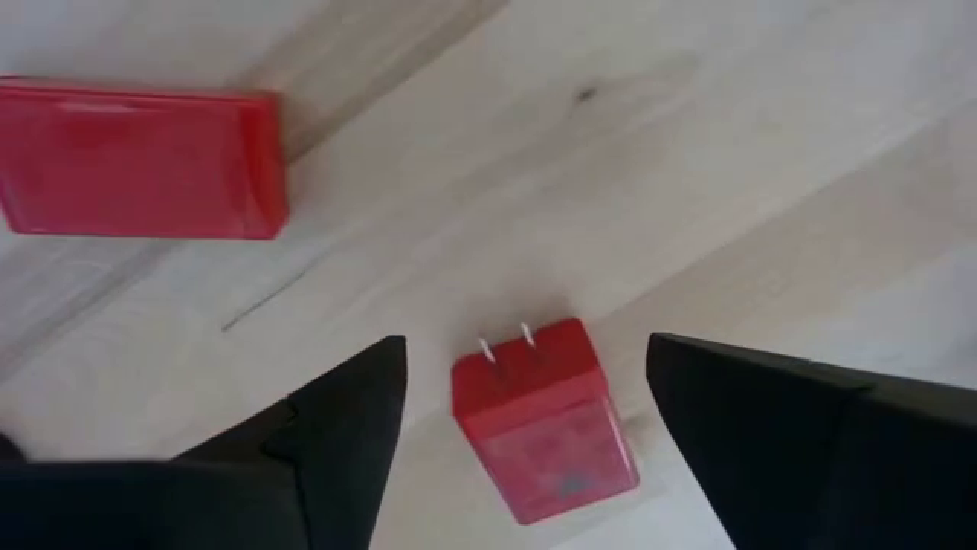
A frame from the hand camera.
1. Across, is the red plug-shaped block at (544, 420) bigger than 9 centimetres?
no
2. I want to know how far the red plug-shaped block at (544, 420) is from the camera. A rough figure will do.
about 14 centimetres
